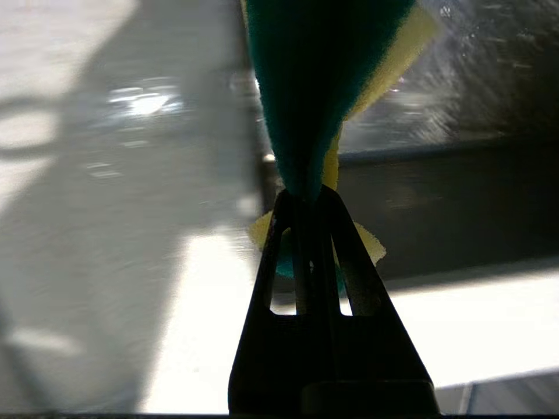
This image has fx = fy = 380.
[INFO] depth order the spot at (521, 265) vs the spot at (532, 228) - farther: the spot at (532, 228)
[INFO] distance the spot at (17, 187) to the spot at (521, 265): 30 centimeters
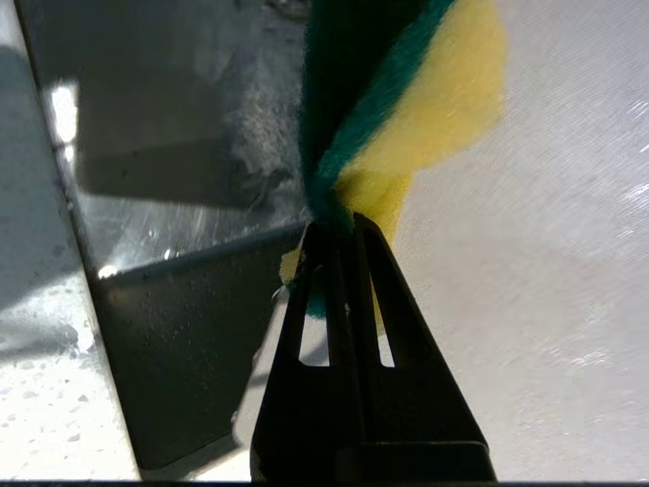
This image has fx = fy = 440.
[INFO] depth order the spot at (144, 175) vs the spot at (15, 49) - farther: the spot at (144, 175)
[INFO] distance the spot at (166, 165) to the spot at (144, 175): 2 centimeters
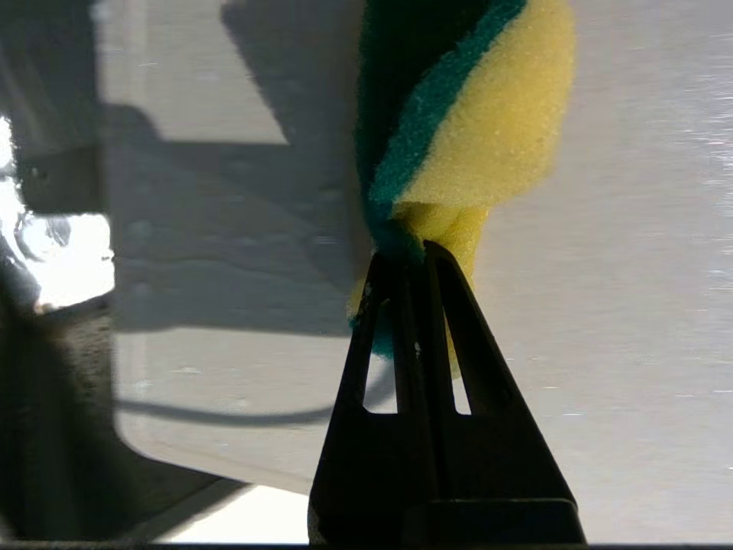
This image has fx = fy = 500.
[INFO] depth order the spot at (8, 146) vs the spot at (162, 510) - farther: the spot at (8, 146)
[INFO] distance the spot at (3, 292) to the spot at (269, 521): 24 centimeters
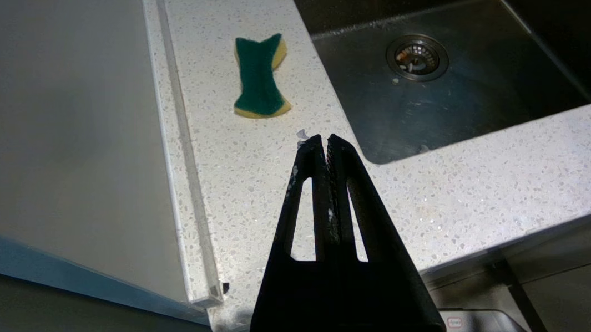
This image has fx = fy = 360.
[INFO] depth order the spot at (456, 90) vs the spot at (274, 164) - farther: the spot at (456, 90)
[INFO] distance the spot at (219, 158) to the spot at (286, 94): 10 centimeters
